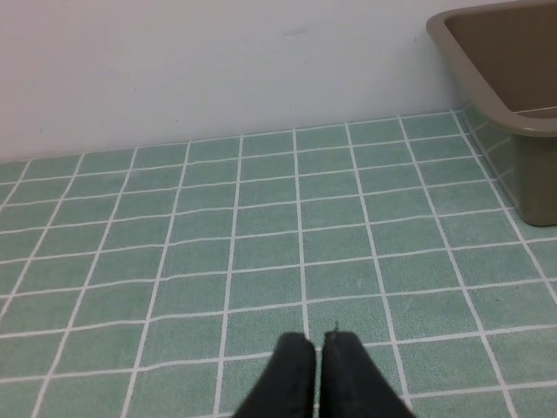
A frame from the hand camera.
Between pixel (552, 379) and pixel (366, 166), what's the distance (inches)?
about 10 in
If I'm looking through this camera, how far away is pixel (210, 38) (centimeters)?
about 55 cm
